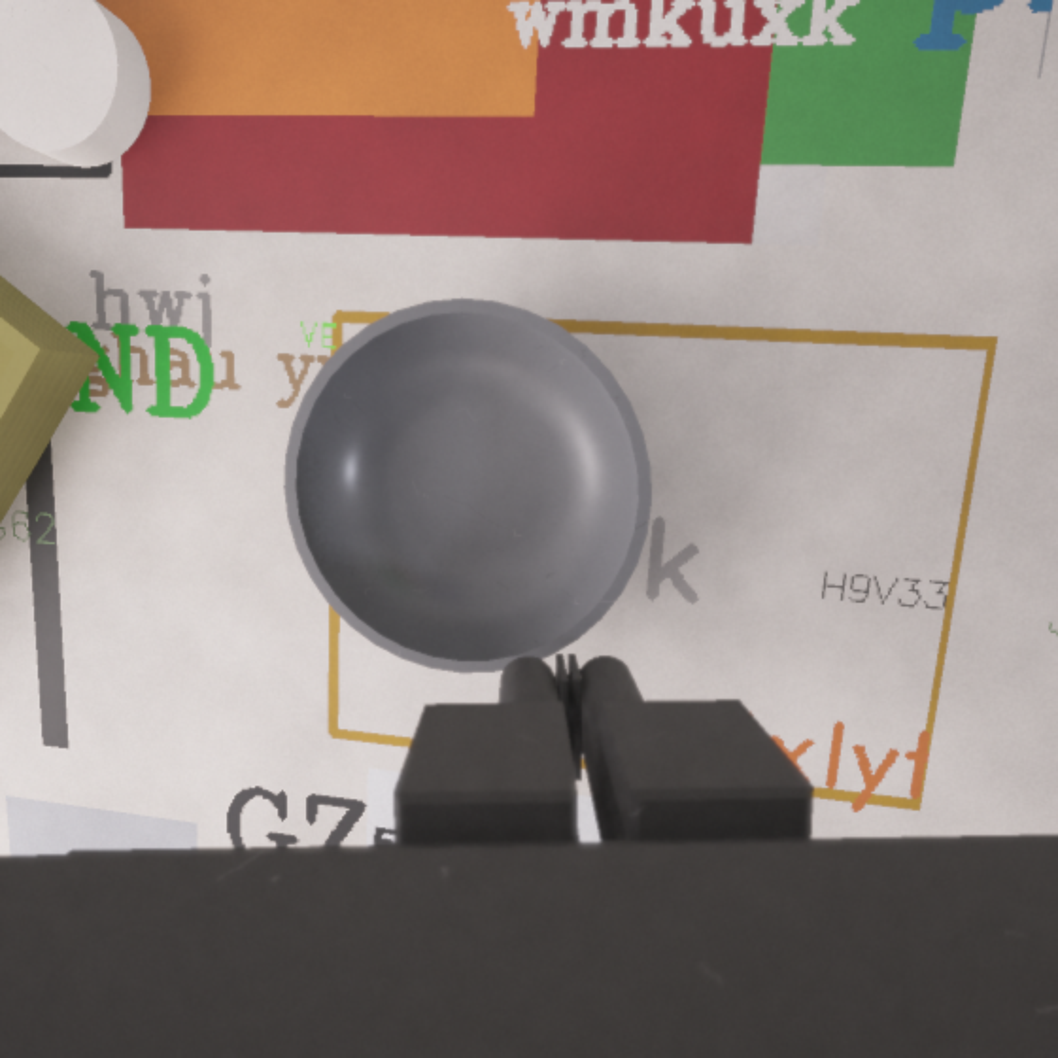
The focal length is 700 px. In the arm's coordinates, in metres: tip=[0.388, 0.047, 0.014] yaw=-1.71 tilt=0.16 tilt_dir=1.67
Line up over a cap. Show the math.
Cap: at (70, 80)
Where the gripper would land: (575, 656)
Error right in the picture ≈ -0.123 m
Error up in the picture ≈ 0.146 m
Picture right, in the arm's axes = (cos(yaw), sin(yaw)) = (cos(-1.71), sin(-1.71)) = (-0.139, -0.990)
Picture up, in the arm's axes = (-sin(yaw), cos(yaw)) = (0.990, -0.139)
Move = error right × picture right + error up × picture up = -0.123 × (-0.139, -0.990) + 0.146 × (0.990, -0.139) = (0.162, 0.101) m
New position = tip + move = (0.388, 0.047) + (0.162, 0.101) = (0.550, 0.148) m
Distance to move = √(0.162² + 0.101²) = 0.191 m
Lined up before moving (within 0.02 m)? 0.191 ≥ 0.02, so no
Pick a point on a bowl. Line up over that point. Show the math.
Bowl: at (467, 484)
Where the gripper would land: (575, 656)
Error right in the picture ≈ -0.028 m
Error up in the picture ≈ 0.047 m
Picture right, in the arm's axes = (cos(yaw), sin(yaw)) = (cos(-1.71), sin(-1.71)) = (-0.139, -0.990)
Picture up, in the arm's axes = (-sin(yaw), cos(yaw)) = (0.990, -0.139)
Move = error right × picture right + error up × picture up = -0.028 × (-0.139, -0.990) + 0.047 × (0.990, -0.139) = (0.050, 0.021) m
New position = tip + move = (0.388, 0.047) + (0.050, 0.021) = (0.438, 0.068) m
Distance to move = √(0.050² + 0.021²) = 0.054 m
Lined up before moving (within 0.02 m)? 0.054 ≥ 0.02, so no
